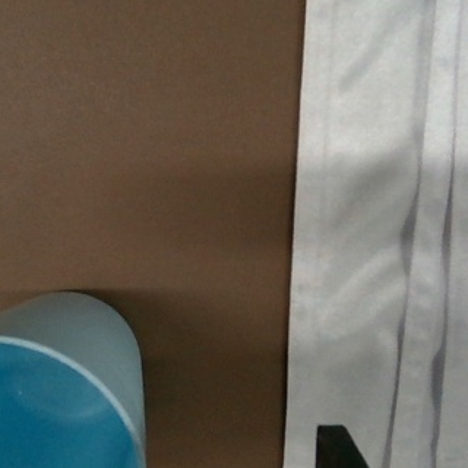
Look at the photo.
Nudging the light-blue handleless plastic cup so it sits further from the image's vertical centre line means moving it which way, left or right? -> Left.
I want a half-size crop that includes the light-blue handleless plastic cup. Which half do I discard, right or left? -> Right.
